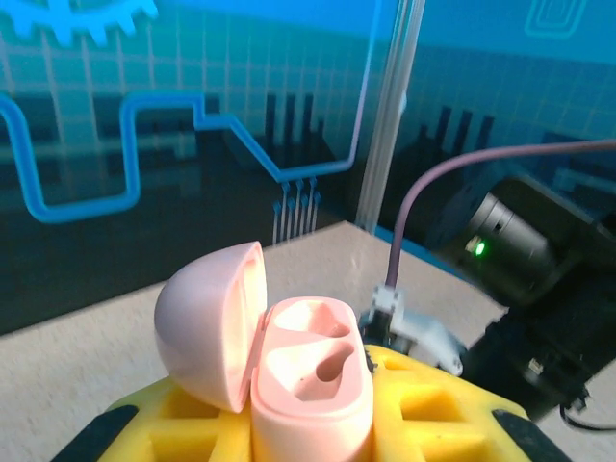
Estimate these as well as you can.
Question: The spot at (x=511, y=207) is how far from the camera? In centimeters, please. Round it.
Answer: 20

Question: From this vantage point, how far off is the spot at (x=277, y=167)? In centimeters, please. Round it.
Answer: 69

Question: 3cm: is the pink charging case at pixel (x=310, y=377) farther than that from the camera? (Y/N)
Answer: Y.

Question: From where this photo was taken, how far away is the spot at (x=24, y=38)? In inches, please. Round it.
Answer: 15

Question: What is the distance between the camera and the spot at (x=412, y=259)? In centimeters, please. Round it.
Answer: 78

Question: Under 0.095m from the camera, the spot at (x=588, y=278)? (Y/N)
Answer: N.

